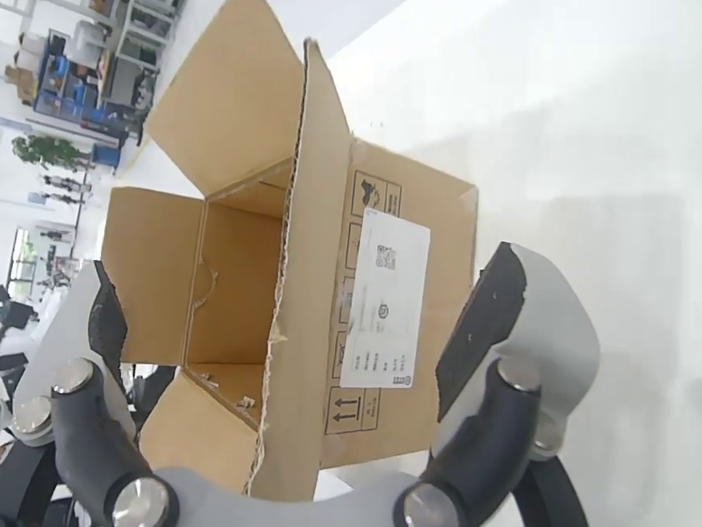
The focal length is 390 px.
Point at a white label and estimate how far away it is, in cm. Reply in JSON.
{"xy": [385, 308], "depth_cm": 28.3}
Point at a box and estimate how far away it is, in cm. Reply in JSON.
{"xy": [232, 285], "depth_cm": 53.9}
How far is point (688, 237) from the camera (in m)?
0.217
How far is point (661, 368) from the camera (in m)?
0.218
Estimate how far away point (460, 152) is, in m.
0.370
